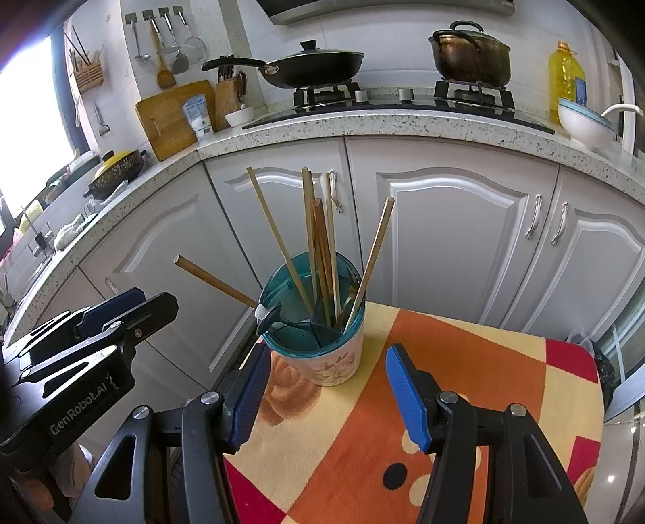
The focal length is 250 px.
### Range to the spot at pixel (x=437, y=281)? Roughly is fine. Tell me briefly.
Maybe 24 inches.

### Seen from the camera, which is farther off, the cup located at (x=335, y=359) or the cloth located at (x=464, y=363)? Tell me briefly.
My answer is the cloth.

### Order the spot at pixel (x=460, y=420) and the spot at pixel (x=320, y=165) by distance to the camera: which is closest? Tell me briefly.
The spot at pixel (x=460, y=420) is the nearer one.

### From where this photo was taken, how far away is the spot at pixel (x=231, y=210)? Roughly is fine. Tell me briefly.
That's 29 inches.

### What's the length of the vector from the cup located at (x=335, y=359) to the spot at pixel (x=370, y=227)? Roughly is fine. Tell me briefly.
About 16 inches apart.

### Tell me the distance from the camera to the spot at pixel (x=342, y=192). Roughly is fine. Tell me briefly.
21 inches from the camera.

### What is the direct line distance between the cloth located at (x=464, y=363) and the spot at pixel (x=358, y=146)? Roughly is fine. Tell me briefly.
About 17 inches, straight-line.

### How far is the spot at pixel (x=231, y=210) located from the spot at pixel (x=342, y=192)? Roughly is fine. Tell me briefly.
I get 16 inches.

